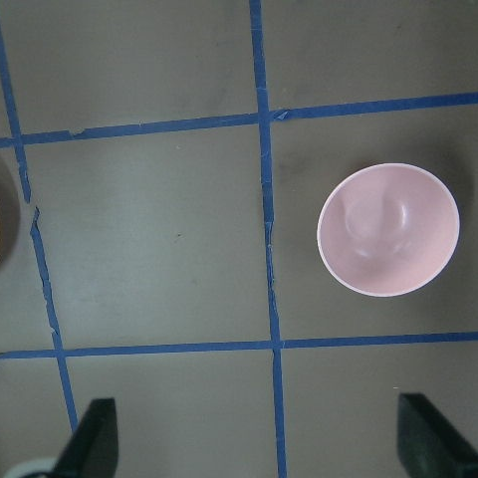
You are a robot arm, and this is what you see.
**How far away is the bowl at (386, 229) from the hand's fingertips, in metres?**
Straight-line range from the fingertips to the bowl at (386, 229): 0.331 metres.

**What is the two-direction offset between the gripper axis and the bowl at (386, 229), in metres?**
To line the gripper up with the bowl at (386, 229) in its own frame, it should move 0.147 metres to the right and 0.038 metres up.

